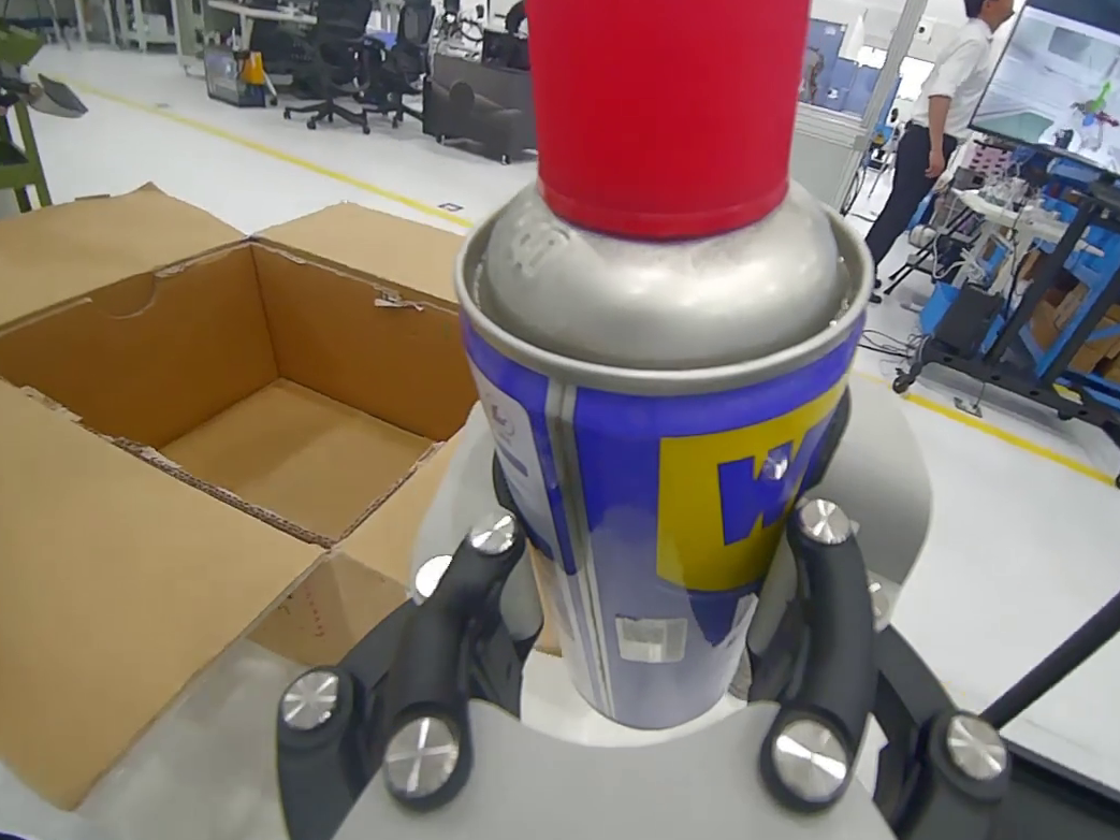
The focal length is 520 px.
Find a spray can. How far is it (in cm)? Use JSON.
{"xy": [656, 363], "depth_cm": 6.7}
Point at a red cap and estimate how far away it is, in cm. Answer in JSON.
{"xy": [667, 73], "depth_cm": 5.5}
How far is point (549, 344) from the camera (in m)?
0.070
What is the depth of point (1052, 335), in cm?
262.1
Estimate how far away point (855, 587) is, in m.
0.077
